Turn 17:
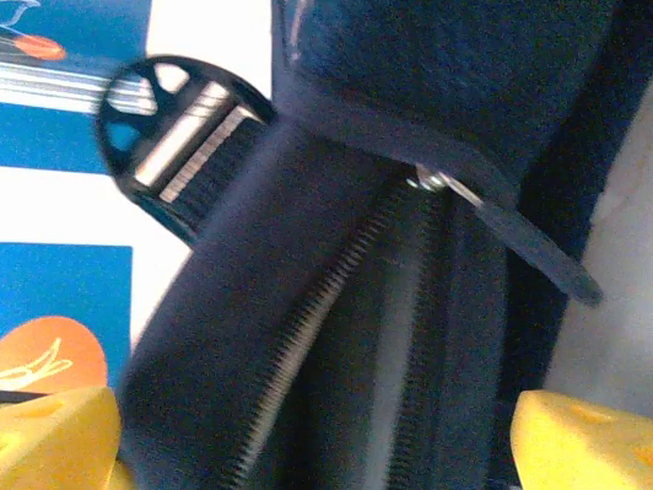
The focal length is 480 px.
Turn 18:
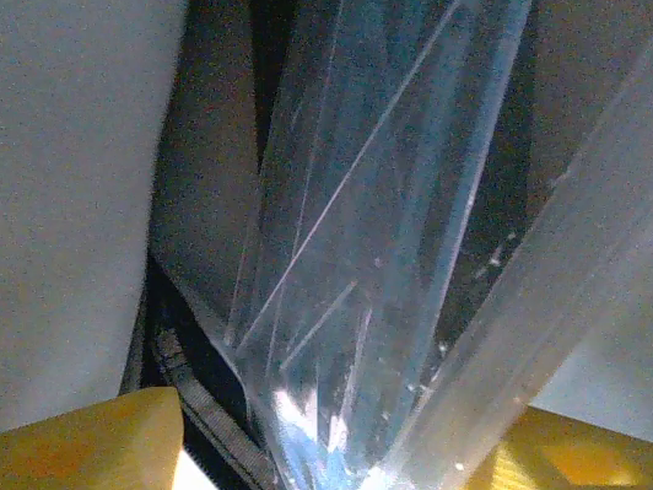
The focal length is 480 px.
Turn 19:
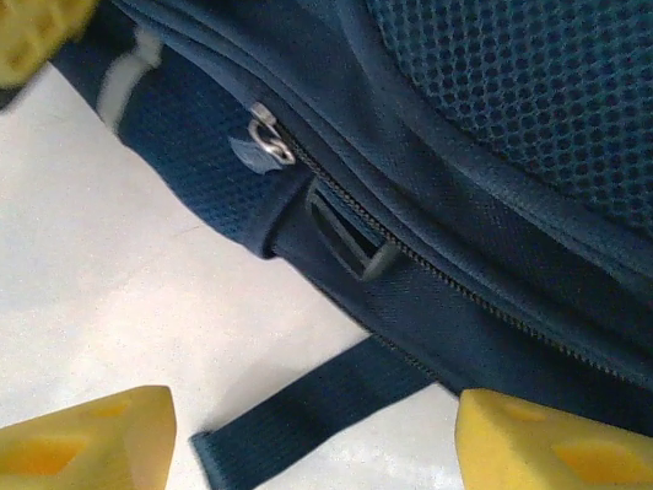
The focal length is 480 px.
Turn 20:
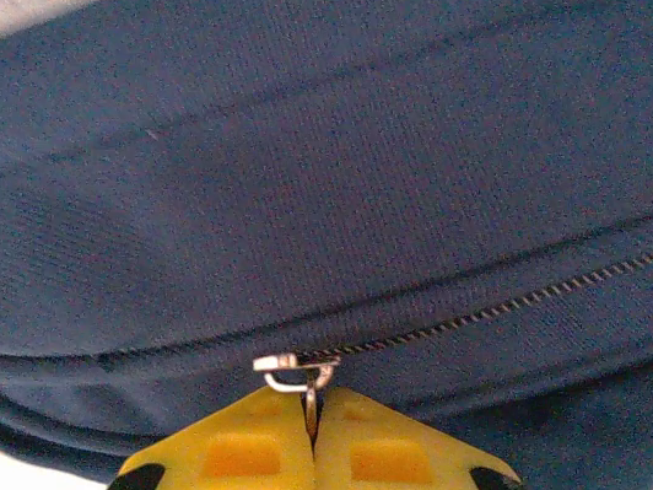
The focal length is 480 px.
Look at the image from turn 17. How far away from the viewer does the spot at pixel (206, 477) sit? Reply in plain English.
The spot at pixel (206, 477) has a depth from the camera of 0.088 m.
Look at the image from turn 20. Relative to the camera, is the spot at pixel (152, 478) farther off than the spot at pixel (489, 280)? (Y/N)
N
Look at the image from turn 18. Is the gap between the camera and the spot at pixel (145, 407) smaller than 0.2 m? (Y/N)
Y
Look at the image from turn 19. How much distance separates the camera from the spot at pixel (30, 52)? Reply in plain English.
The camera's distance to the spot at pixel (30, 52) comes out to 0.129 m.
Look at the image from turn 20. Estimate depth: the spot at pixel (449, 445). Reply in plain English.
In camera coordinates, the spot at pixel (449, 445) has a depth of 0.070 m.
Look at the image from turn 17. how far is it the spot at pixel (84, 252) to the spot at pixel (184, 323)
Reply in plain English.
Measured in 3D, the distance from the spot at pixel (84, 252) to the spot at pixel (184, 323) is 0.690 m.
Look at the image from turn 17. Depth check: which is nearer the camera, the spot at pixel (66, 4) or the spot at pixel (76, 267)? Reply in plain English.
Of the two, the spot at pixel (66, 4) and the spot at pixel (76, 267), the one nearest the camera is the spot at pixel (66, 4).
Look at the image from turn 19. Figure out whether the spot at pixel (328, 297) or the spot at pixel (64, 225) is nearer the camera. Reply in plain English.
Looking at the spot at pixel (64, 225) and the spot at pixel (328, 297), the camera sits closer to the spot at pixel (328, 297).
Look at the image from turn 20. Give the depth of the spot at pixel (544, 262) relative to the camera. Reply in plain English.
The spot at pixel (544, 262) sits 0.119 m from the camera.
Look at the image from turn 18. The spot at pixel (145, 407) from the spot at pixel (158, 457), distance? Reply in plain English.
The distance of the spot at pixel (145, 407) from the spot at pixel (158, 457) is about 0.009 m.
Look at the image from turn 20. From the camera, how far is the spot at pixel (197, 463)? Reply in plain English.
Relative to the camera, the spot at pixel (197, 463) sits at a depth of 0.064 m.
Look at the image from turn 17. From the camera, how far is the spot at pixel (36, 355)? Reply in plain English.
Seen from the camera, the spot at pixel (36, 355) lies at a depth of 0.652 m.
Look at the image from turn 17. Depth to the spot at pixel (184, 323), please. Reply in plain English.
The distance from the camera to the spot at pixel (184, 323) is 0.090 m.
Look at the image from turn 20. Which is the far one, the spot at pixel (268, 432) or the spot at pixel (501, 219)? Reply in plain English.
Given the spot at pixel (268, 432) and the spot at pixel (501, 219), the farther one from the lens is the spot at pixel (501, 219).
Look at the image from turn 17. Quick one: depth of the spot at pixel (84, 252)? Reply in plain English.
The spot at pixel (84, 252) lies at roughly 0.696 m from the camera.
